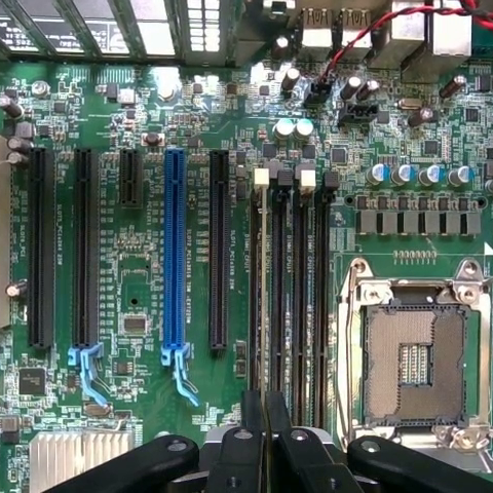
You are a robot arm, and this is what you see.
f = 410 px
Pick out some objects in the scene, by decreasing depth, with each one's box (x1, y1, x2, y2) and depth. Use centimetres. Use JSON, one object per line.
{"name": "black memory slot", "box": [292, 192, 309, 426], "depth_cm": 19.2}
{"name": "black expansion slot", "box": [208, 150, 230, 352], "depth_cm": 19.2}
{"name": "silver capacitor", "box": [448, 165, 472, 187], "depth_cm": 19.1}
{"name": "silver capacitor", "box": [418, 164, 442, 186], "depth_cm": 19.1}
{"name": "silver capacitor", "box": [390, 164, 413, 186], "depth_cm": 19.0}
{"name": "black memory slot", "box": [269, 189, 290, 391], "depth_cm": 18.9}
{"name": "black expansion slot", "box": [73, 149, 100, 347], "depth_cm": 18.7}
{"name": "black expansion slot", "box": [312, 172, 339, 427], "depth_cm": 18.6}
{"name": "black expansion slot", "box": [119, 149, 144, 208], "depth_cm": 18.6}
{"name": "silver heatsink", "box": [29, 431, 134, 493], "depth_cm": 18.4}
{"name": "black expansion slot", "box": [27, 148, 56, 349], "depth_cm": 18.3}
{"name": "blue expansion slot", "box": [161, 149, 199, 406], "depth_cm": 18.2}
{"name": "white plastic connector", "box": [254, 167, 270, 190], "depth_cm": 17.6}

